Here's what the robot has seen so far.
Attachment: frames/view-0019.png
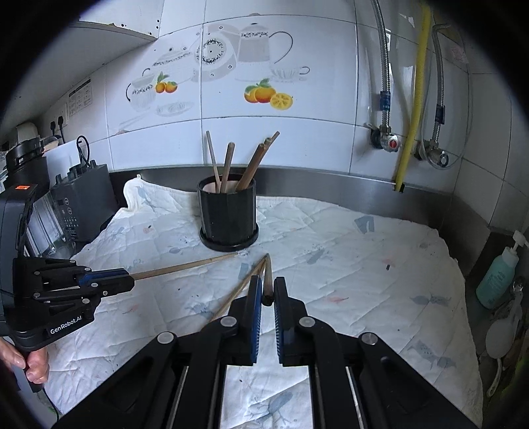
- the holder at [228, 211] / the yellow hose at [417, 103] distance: 435 mm
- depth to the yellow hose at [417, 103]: 265 mm
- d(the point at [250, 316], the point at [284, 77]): 422 mm
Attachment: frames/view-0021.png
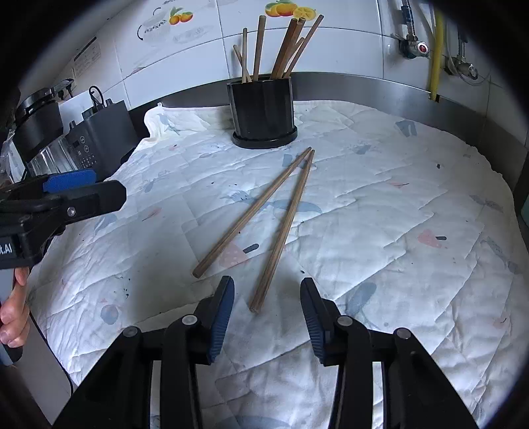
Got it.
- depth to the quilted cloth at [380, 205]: 185 mm
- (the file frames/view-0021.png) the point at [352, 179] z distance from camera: 220 mm
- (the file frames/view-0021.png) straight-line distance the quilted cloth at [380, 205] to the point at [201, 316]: 191 mm
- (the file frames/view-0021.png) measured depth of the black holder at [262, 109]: 264 mm
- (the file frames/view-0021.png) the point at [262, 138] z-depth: 299 mm
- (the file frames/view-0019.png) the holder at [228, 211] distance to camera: 320 mm
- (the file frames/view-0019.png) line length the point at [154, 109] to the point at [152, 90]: 54 mm
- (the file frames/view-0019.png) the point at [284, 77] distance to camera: 324 mm
